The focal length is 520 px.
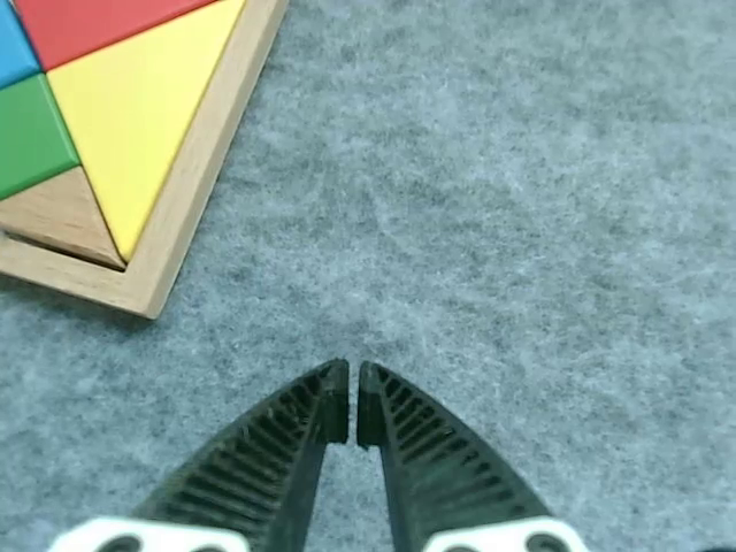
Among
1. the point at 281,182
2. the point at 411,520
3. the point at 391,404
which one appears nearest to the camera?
the point at 411,520

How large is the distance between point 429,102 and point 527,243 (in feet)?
0.180

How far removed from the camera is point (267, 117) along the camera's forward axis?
16.5cm

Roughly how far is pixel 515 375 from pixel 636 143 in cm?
8.2

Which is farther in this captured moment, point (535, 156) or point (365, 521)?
point (535, 156)

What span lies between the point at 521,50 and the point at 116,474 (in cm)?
17.5

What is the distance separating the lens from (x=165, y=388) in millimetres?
143

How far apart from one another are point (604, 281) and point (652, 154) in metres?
0.045

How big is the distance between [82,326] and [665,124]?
0.185m

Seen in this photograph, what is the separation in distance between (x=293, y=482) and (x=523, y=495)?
3.8cm

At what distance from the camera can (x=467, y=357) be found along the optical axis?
145mm

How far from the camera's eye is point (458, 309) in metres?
0.149

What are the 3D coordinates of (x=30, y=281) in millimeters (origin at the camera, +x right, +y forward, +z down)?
(-96, 143, 1)

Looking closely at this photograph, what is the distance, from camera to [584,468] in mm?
137

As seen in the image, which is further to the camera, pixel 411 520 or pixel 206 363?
pixel 206 363

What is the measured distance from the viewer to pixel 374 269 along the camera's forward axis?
152mm

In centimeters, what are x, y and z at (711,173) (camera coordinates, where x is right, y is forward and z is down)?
(10.0, 15.8, -3.2)

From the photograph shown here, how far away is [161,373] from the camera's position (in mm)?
144

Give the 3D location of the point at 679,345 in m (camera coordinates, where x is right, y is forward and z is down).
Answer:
(0.083, 0.144, 0.019)

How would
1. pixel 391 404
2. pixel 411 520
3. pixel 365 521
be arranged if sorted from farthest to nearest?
pixel 365 521
pixel 391 404
pixel 411 520

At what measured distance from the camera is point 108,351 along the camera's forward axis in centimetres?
14.6

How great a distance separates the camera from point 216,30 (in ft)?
0.536
